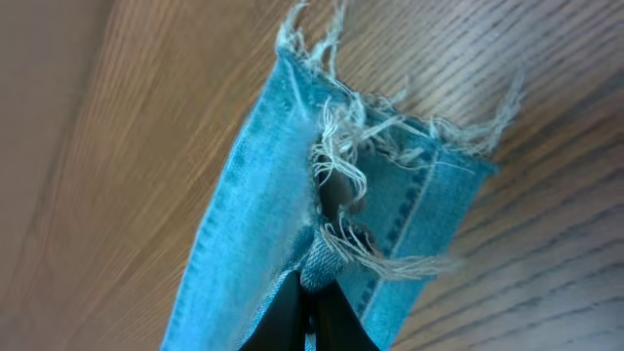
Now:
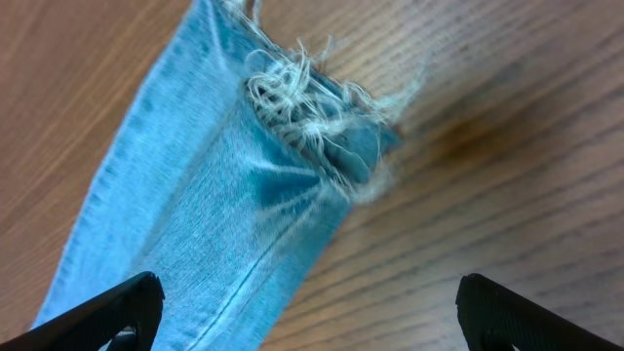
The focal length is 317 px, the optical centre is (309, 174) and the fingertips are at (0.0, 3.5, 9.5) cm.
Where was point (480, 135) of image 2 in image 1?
[591, 148]
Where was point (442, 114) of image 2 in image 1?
[543, 132]
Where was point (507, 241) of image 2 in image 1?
out of view
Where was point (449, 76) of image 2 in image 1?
[546, 93]
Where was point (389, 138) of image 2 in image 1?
[487, 169]
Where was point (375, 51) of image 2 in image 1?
[457, 80]
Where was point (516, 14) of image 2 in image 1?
[617, 16]
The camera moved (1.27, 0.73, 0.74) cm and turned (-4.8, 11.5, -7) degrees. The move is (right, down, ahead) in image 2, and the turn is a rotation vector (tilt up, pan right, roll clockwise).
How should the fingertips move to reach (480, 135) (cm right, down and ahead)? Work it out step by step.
Same point in image 1: (591, 148)
Lens distortion: small
With the camera's turn undone = (591, 148) rotated by (4.8, -11.5, 7) degrees = (497, 153)
Disparity in y = 153 - 135 = 18 px
Pixels from centre = 153 - 174 = -21 px
Depth = (focal length · move down - pixels from centre · move ahead) / disparity = (317 · 0.73 - (-21) · 0.74) / 18 = (231.41 - (-15.54)) / 18 = 246.95 / 18 = 13.7 cm
Right of the camera = (x - centre x) · depth / focal length = (480 - 309) · 13.7 / 317 = 7.4 cm
Down from the camera = (y - centre y) · depth / focal length = (135 - 174) · 13.7 / 317 = -1.7 cm
From the fingertips = (right, down, depth) - fingertips = (7.4, -1.7, 13.7) - (0.0, 3.5, 9.5) = (7.4, -5.2, 4.2) cm
Would the fingertips close on that exact spot? no
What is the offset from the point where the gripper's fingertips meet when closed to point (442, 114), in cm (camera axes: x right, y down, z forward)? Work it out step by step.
Same point in image 1: (543, 132)
Lens distortion: small, but there's too little parallax to triangulate reliably
Depth ≈ 13.2 cm
Right of the camera = (x - centre x) · depth / focal length = (442 - 309) · 13.2 / 317 = 5.5 cm
Down from the camera = (y - centre y) · depth / focal length = (114 - 174) · 13.2 / 317 = -2.5 cm
From the fingertips = (right, down, depth) - fingertips = (5.5, -2.5, 13.2) - (0.0, 3.5, 9.5) = (5.5, -6.0, 3.7) cm
Would the fingertips close on that exact spot? no
